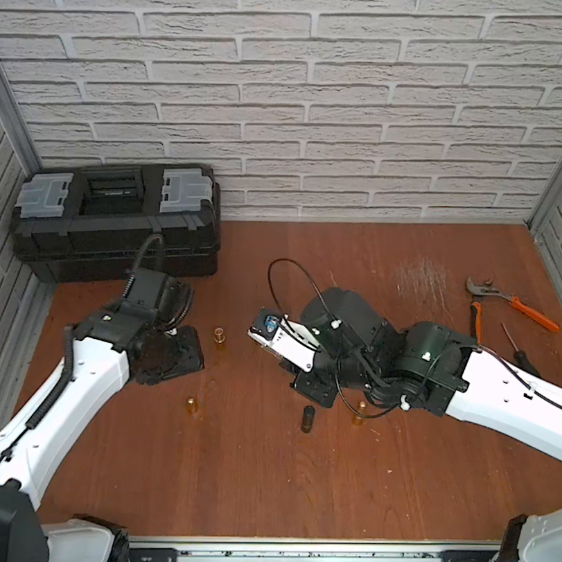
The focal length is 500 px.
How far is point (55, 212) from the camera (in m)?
0.996
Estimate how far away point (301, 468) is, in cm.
86.2
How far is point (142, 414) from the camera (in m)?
0.917
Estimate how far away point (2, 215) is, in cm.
102.3
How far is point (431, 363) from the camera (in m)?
0.483
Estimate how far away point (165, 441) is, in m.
0.890
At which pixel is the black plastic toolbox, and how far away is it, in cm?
(88, 221), 99.0 cm
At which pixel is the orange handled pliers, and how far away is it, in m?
(485, 290), 1.087 m
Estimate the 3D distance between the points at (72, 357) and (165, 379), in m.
0.235
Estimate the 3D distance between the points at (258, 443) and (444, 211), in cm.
74.2
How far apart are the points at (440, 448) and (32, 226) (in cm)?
86.8
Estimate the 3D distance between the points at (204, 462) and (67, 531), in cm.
32.3
